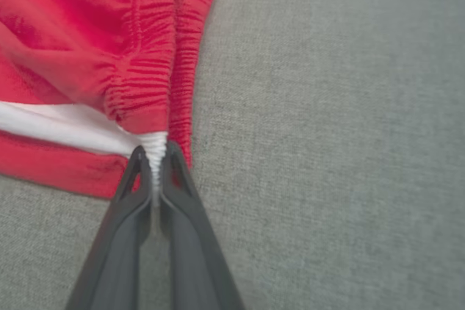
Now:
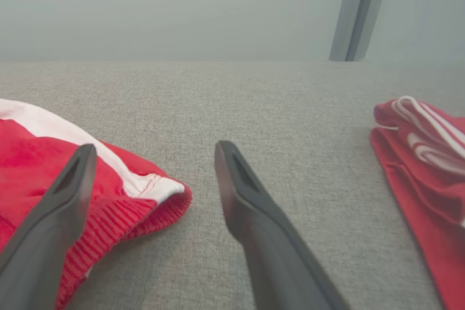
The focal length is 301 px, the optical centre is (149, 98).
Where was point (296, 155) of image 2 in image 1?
out of view
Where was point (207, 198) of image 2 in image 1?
out of view
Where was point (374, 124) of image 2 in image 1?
out of view
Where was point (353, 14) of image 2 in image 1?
out of view
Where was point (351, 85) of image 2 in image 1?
out of view
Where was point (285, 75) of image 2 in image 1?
out of view
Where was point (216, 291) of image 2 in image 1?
out of view
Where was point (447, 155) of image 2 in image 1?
out of view
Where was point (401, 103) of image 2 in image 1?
out of view
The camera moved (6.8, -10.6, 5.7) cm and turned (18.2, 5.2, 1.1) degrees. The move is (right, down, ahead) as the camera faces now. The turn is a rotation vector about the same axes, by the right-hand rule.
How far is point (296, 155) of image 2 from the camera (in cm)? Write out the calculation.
In image 1: out of view, so can't triangulate
Depth by eye: about 18.5 cm
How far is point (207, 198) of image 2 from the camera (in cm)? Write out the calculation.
In image 1: out of view, so can't triangulate
Depth by eye: about 16.5 cm
